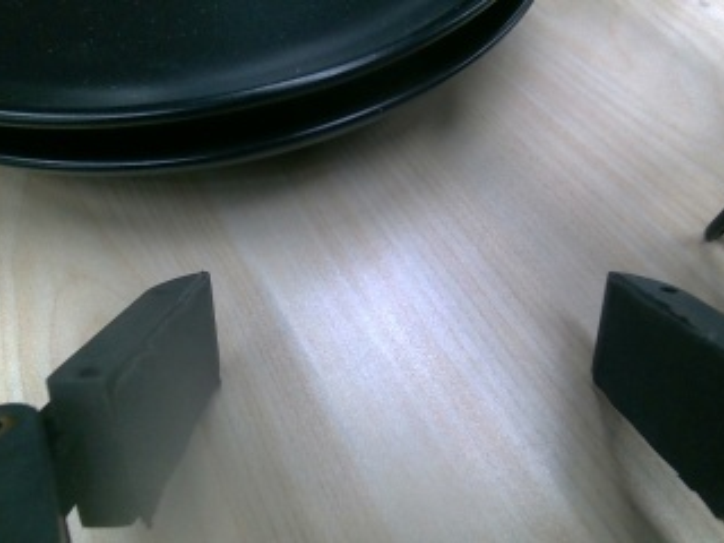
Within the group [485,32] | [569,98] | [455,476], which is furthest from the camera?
[569,98]

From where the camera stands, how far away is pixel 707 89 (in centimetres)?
14.1

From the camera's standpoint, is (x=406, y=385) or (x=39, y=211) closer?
(x=406, y=385)

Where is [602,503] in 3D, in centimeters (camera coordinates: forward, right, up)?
(9.0, 4.4, -4.3)

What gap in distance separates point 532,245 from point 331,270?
0.048 m

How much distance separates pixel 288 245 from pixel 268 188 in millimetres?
18

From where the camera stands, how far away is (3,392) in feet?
0.334

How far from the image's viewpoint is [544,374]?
0.334 feet

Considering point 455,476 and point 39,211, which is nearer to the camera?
point 455,476

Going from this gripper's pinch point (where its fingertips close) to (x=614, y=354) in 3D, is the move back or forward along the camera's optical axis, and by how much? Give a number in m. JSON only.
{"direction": "back", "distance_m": 0.030}

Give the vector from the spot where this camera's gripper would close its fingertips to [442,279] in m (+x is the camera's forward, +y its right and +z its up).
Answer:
(0.001, 0.009, 0.004)

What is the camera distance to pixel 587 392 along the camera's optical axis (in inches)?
3.93

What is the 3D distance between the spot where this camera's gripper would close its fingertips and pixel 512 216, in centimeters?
3.5

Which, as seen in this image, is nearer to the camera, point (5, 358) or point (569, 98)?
point (5, 358)

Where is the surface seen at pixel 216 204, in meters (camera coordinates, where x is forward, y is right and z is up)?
(0.124, -0.037, 0.017)

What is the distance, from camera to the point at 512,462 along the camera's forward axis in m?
0.094

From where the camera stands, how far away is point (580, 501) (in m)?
0.090

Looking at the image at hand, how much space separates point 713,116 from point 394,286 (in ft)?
0.344

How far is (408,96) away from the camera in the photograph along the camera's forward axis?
0.104 meters

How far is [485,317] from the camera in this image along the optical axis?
0.355ft

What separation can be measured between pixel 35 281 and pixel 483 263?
0.105 m

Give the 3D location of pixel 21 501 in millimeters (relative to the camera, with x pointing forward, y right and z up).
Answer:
(46, -32, -22)

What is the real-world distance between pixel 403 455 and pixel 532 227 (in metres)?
0.062

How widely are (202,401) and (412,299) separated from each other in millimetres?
49

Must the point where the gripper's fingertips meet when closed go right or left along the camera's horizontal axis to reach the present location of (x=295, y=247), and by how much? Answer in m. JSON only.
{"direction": "left", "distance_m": 0.025}

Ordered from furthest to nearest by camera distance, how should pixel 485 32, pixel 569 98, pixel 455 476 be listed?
pixel 569 98 > pixel 485 32 > pixel 455 476

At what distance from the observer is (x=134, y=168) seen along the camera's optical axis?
0.097m
